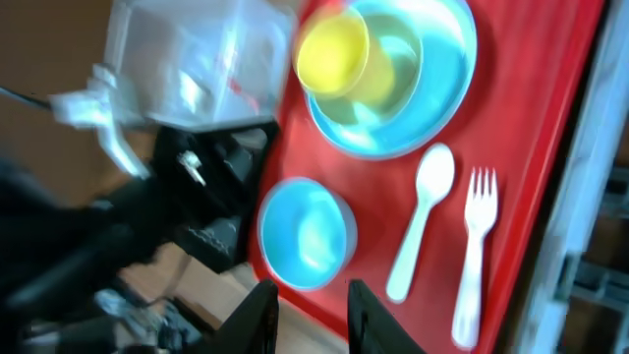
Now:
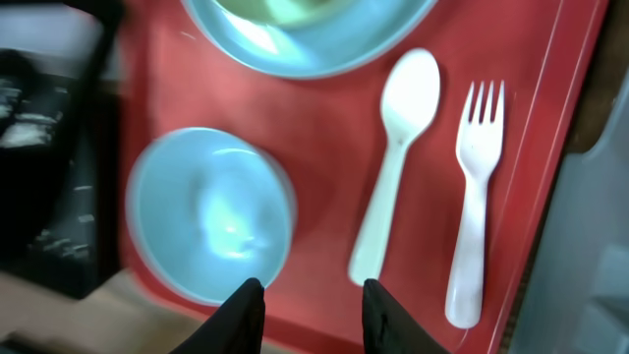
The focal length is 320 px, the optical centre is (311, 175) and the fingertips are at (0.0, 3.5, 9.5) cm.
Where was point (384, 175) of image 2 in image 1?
[413, 224]
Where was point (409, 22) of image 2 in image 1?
[438, 125]
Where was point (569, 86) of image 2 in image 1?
[539, 176]
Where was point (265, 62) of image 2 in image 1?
[349, 145]
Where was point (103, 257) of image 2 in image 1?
[237, 252]
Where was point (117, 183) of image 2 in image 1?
[255, 207]
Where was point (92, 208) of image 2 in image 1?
[237, 222]
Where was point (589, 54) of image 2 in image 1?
[551, 157]
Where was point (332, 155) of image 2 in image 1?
[384, 207]
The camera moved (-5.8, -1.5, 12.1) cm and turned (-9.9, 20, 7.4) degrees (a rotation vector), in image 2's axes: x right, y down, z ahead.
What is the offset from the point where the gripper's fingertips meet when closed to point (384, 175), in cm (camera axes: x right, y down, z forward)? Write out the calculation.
In image 1: (413, 224)
Lens distortion: small
Corrected for the turn = (413, 224) rotated by (9.9, -20, -7.4) degrees = (299, 161)
Shift in x = 299 − 384 = -85 px
Pixels from centre = 299 − 311 = -12 px
Depth = (focal length × move right − pixels from centre × move ahead) / shift = (320 × (-5.8) − (-12) × 12.1) / (-85) = (-1856 − (-145.2)) / (-85) = -1710.8 / (-85) = 20.1 cm
Right of the camera = (x − centre x) × depth / focal length = (384 − 311) × 20.1 / 320 = 4.6 cm
Down from the camera = (y − centre y) × depth / focal length = (175 − 175) × 20.1 / 320 = 0.0 cm
Offset = (right, down, depth) − fingertips = (4.6, 0.0, 20.1) − (0.0, 3.5, 9.5) = (4.6, -3.5, 10.6) cm
Between the fingers? no
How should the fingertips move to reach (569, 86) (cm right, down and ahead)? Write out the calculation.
In image 1: (539, 176)
Lens distortion: small
Corrected for the turn = (539, 176) rotated by (9.9, -20, -7.4) degrees = (398, 105)
Shift in x = 398 − 569 = -171 px
Pixels from centre = 398 − 311 = 87 px
Depth = (focal length × move right − pixels from centre × move ahead) / shift = (320 × (-5.8) − 87 × 12.1) / (-171) = (-1856 − 1052.7) / (-171) = -2908.7 / (-171) = 17.0 cm
Right of the camera ≈ 13.9 cm
Down from the camera ≈ -4.8 cm
Offset = (right, down, depth) − fingertips = (13.9, -4.8, 17.0) − (0.0, 3.5, 9.5) = (13.9, -8.3, 7.5) cm
Between the fingers? no
